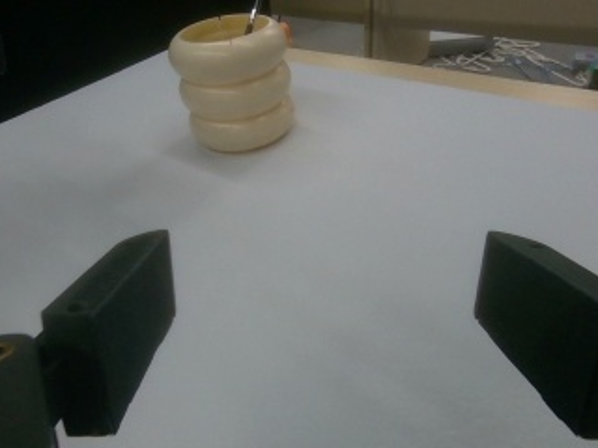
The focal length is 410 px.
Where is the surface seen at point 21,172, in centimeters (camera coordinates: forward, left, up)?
(38.8, 27.2, 5.0)

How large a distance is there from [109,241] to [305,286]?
0.156m

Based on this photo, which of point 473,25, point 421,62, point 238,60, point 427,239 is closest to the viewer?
point 427,239

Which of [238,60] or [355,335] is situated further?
[238,60]

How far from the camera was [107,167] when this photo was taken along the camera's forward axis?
1.249 feet

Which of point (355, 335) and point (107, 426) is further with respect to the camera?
point (355, 335)

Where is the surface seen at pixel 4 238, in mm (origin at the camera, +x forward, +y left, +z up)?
(313, 233, -11)

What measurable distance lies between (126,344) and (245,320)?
0.168 meters

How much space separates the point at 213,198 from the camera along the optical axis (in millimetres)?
329

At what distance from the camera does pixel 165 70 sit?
56.6cm

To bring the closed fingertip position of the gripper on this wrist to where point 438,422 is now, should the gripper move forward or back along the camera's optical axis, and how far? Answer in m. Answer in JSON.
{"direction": "forward", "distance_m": 0.073}

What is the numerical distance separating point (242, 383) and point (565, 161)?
295 mm

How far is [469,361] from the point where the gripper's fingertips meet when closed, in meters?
0.139

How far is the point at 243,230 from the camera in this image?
29.7 centimetres

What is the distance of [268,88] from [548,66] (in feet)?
7.039

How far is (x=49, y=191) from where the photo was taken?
358 mm

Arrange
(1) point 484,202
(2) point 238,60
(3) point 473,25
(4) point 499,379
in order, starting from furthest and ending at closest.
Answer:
1. (3) point 473,25
2. (2) point 238,60
3. (1) point 484,202
4. (4) point 499,379

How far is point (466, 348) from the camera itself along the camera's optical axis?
0.695 feet

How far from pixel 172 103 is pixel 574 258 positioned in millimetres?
425

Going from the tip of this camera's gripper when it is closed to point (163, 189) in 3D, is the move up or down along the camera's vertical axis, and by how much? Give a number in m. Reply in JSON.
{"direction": "up", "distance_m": 0.036}

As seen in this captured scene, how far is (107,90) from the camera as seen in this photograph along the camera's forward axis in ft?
1.737

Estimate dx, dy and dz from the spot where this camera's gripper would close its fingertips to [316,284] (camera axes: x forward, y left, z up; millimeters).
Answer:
(141, -5, -31)

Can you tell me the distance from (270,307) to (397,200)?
130 millimetres

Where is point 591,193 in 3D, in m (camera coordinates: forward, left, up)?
(0.291, -0.207, 0.022)

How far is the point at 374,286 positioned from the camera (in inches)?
9.75

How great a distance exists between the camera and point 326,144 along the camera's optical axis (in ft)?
1.236

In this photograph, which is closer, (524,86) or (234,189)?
(234,189)
